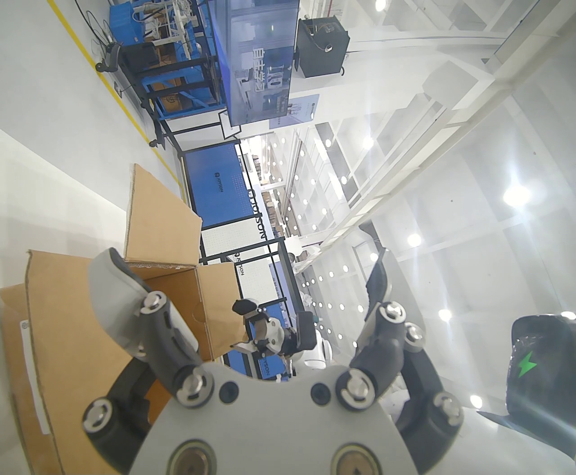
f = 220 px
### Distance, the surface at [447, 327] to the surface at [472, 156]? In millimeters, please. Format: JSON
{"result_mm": 3530}

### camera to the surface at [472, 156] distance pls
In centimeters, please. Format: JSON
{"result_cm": 405.8}

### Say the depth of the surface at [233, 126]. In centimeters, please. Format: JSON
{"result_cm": 281.3}

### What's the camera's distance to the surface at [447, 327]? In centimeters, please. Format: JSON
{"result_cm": 432.6}

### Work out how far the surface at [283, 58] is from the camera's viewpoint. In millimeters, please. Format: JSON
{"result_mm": 2232}

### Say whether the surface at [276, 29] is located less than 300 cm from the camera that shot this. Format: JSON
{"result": true}

